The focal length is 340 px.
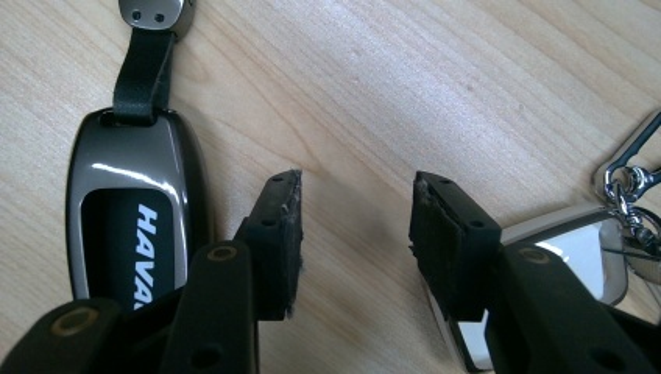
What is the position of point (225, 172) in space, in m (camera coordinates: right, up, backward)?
(-0.035, 0.005, -0.114)

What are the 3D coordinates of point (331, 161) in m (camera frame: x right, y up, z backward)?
(0.000, 0.009, -0.116)

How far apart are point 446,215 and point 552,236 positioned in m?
0.056

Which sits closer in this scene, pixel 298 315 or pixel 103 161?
pixel 103 161

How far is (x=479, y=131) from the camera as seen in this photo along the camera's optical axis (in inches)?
4.69

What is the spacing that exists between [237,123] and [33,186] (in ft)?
0.227

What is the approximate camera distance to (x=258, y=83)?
11.3 cm

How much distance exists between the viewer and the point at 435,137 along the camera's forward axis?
11.8 centimetres

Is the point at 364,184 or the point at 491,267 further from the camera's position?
the point at 364,184

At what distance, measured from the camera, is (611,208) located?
11.7 cm

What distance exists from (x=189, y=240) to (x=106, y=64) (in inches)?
2.53

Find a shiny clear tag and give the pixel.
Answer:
[579,240]

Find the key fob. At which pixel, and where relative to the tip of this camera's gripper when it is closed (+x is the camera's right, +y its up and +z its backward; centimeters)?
[133,211], offset (-6.7, -0.1, 1.3)

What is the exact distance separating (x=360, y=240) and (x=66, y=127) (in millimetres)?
104

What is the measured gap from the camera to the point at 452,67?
0.384ft

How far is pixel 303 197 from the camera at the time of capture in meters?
0.116

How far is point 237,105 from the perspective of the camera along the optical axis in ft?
0.370

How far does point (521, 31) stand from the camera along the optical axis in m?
0.118

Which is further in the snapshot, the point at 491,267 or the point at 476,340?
the point at 476,340
